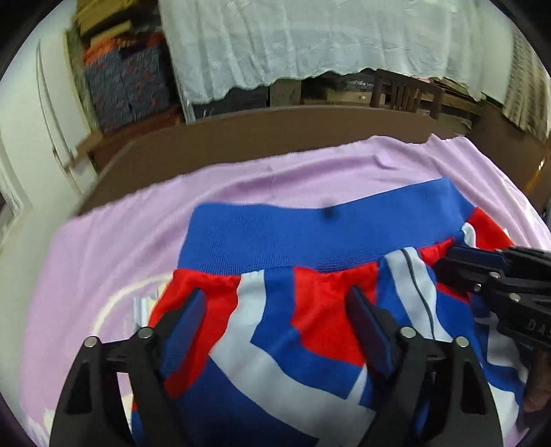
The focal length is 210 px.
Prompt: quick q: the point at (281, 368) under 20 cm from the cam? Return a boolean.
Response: true

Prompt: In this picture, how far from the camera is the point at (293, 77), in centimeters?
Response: 75.1

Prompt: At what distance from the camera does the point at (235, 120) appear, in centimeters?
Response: 38.5

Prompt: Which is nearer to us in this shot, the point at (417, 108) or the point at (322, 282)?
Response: point at (322, 282)

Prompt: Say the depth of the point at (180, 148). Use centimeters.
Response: 32.0

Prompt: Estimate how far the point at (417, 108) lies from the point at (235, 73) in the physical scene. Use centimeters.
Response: 77.9

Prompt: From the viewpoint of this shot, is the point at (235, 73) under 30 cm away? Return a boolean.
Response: false

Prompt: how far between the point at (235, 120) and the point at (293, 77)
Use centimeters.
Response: 61.2

